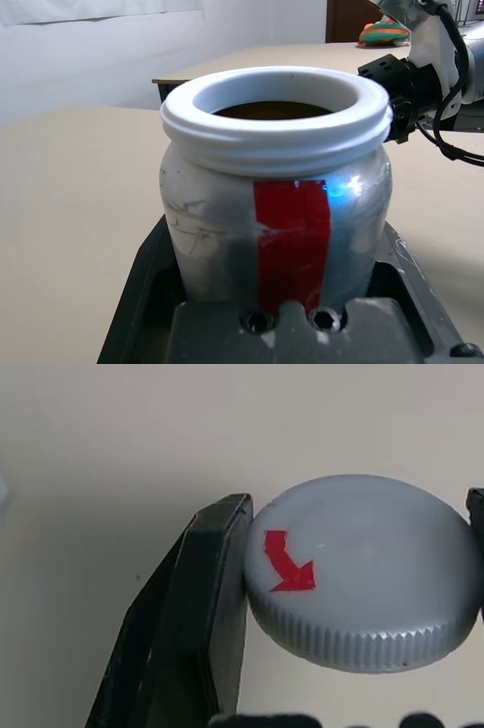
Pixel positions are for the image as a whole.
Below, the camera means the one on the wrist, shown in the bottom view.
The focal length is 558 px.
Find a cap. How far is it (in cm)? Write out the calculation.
Position in the image: (363, 573)
Endpoints: (245, 574), (483, 574)
Size in pixels = 483 - 245 = 238 px
Physical size ~ 4.6 cm
Distance = focal length * physical size / size in pixels = 558 * 4.6 / 238 = 10.8 cm
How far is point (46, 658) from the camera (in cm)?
17.0
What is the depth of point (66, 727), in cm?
16.1
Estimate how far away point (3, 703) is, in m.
0.161
